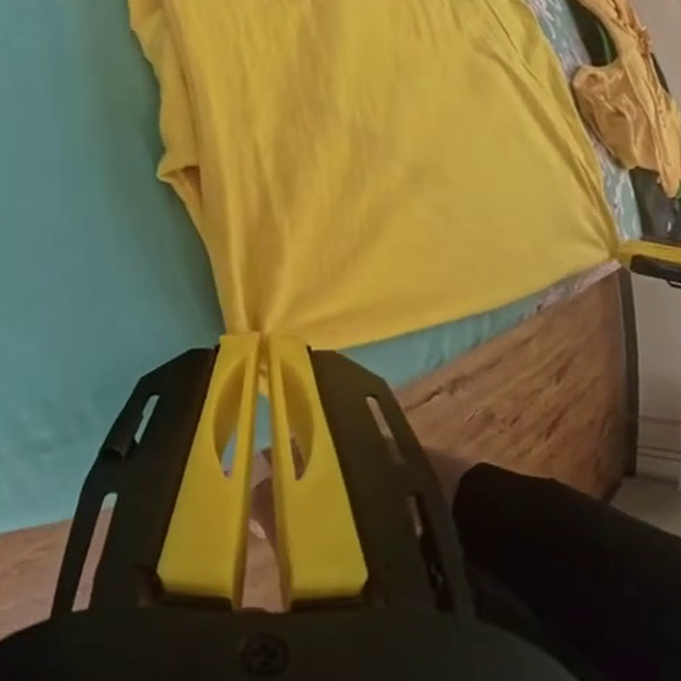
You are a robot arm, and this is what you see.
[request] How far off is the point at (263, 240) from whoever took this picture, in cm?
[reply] 18.2 centimeters.
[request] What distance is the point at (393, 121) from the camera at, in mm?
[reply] 241 millimeters.
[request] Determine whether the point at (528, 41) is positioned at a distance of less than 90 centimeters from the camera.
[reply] Yes.
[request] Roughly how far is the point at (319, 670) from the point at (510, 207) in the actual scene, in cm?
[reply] 32.8 centimeters.
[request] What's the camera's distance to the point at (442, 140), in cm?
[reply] 26.7 centimeters.
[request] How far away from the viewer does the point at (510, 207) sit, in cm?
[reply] 30.3 centimeters.
